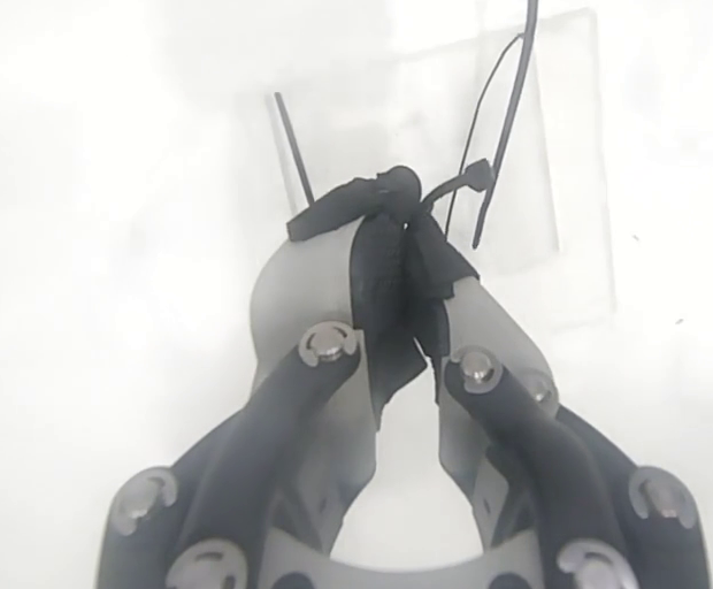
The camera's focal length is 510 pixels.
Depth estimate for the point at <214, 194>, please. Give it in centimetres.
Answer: 18.2
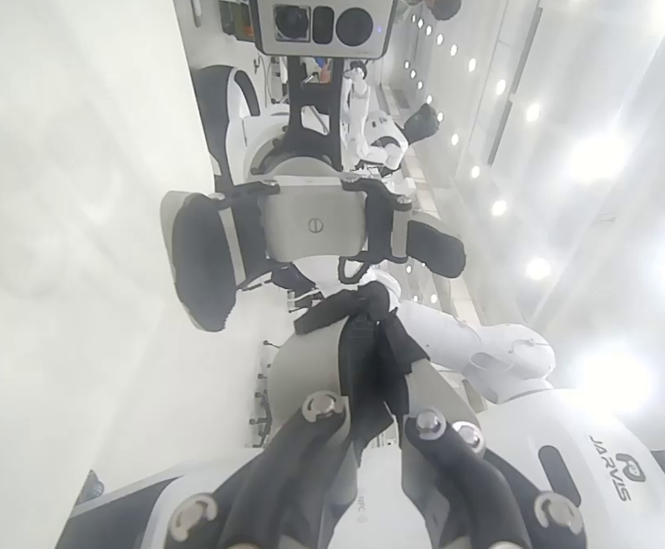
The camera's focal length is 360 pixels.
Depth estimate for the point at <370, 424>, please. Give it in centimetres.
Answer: 11.1
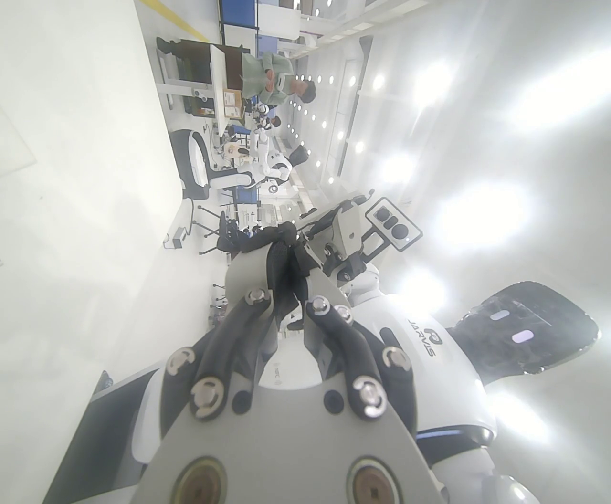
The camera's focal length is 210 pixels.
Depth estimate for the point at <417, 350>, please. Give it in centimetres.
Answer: 38.1
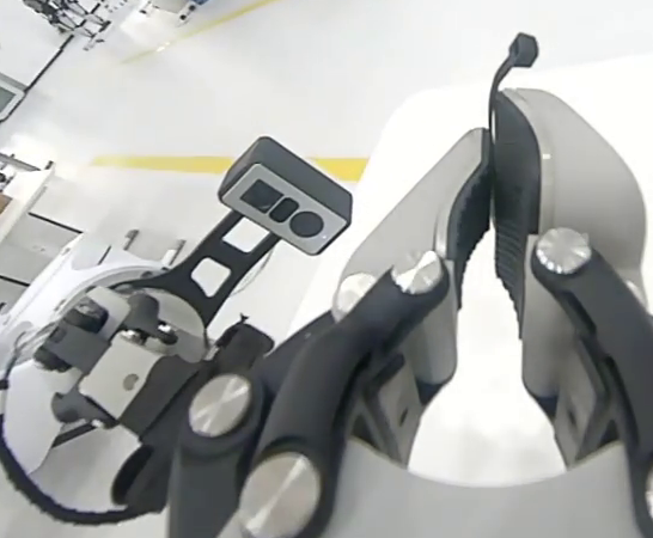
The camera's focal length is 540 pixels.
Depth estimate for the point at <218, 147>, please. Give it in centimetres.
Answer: 326.4
